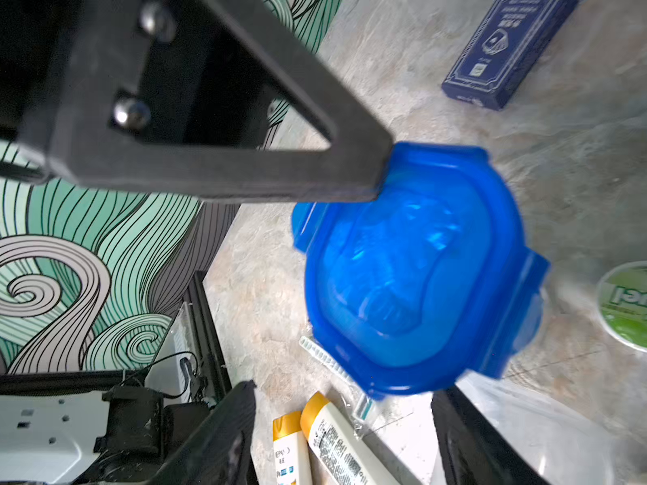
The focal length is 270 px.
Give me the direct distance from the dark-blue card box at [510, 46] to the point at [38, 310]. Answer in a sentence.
The real-world distance between the dark-blue card box at [510, 46] and the point at [38, 310] is approximately 79.1 centimetres.

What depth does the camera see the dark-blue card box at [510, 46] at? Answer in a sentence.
The z-distance from the camera to the dark-blue card box at [510, 46] is 21.8 centimetres.

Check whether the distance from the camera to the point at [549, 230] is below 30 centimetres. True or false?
True

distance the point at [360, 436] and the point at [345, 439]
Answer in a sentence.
A straight line from the point at [360, 436] to the point at [345, 439] would be 1.7 centimetres long.

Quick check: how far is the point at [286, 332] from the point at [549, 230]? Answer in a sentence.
The distance of the point at [286, 332] from the point at [549, 230] is about 29.1 centimetres.

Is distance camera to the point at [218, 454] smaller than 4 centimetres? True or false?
False

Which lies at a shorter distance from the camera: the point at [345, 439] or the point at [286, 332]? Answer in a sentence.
In the depth comparison of the point at [345, 439] and the point at [286, 332], the closer one is the point at [345, 439].

